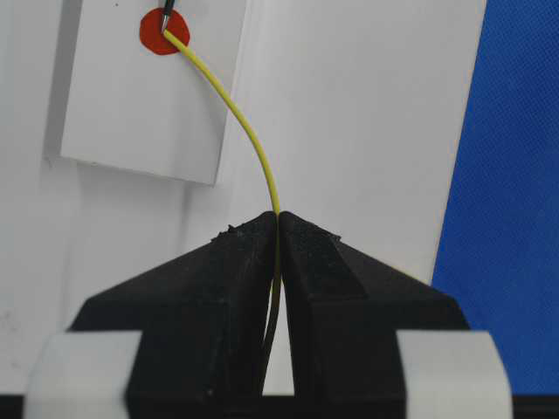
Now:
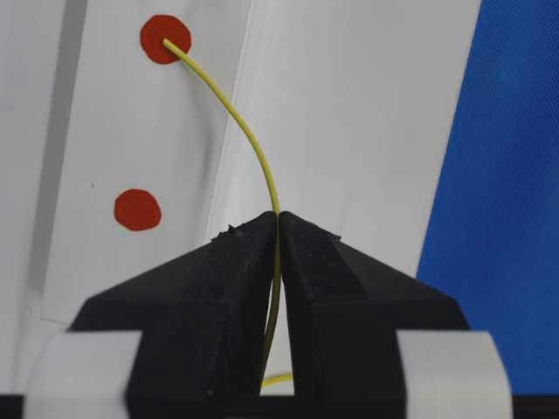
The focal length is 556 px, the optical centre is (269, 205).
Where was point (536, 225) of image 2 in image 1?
out of view
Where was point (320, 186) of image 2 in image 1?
[355, 25]
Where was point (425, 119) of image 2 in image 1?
out of view
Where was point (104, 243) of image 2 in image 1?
[129, 70]
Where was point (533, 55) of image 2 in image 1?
out of view
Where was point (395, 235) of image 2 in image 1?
[436, 79]
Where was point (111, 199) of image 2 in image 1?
[136, 20]
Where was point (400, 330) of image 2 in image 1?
on the gripper
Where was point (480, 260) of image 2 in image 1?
[528, 107]
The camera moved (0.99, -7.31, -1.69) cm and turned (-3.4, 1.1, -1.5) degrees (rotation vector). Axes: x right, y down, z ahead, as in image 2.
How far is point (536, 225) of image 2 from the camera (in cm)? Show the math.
Match in image 1: out of view, so can't triangulate
Depth by eye ≈ 23.5 cm
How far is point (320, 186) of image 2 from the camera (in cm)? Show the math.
Match in image 1: (355, 25)
Lens distortion: small
Corrected for the turn = (355, 25) rotated by (3.4, -1.1, 1.5) degrees = (351, -9)
Parallax in y = -9 − 186 = -195 px
Pixels from centre = -9 − 205 = -214 px
Depth = (focal length × move down − pixels from centre × move ahead) ÷ parallax = (556 × (-7.31) − (-214) × (-1.69)) ÷ (-195) = (-4064.36 − 361.66) ÷ (-195) = -4426.02 ÷ (-195) = 22.7 cm
